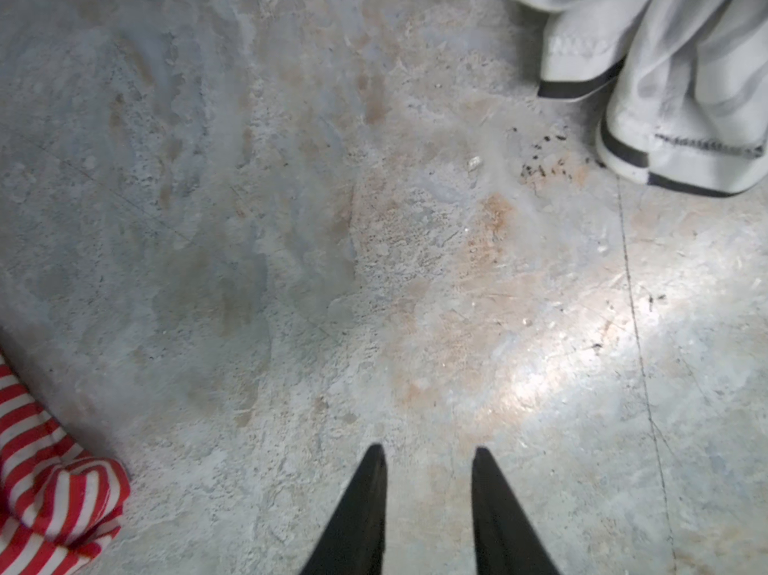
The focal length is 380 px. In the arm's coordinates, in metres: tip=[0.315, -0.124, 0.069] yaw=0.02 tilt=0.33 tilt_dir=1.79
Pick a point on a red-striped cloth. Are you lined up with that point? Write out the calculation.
Red-striped cloth: pixel (3, 500)
Where the gripper would land: (433, 352)
Error right in the picture ≈ -0.160 m
Error up in the picture ≈ -0.044 m
Picture right, in the arm's axes = (cos(yaw), sin(yaw)) = (cos(0.02), sin(0.02)) = (1.000, 0.020)
Picture up, in the arm's axes = (-sin(yaw), cos(yaw)) = (-0.020, 1.000)
Move = error right · picture right + error up · picture up = -0.160 · (1.000, 0.020) + (-0.044) · (-0.020, 1.000) = (-0.159, -0.047) m
Target = tip + move = (0.315, -0.124) + (-0.159, -0.047) = (0.156, -0.171) m
Distance to move = √((-0.159)² + (-0.047)²) = 0.166 m
Lined up (within 0.02 m)? 0.166 ≥ 0.02, so no
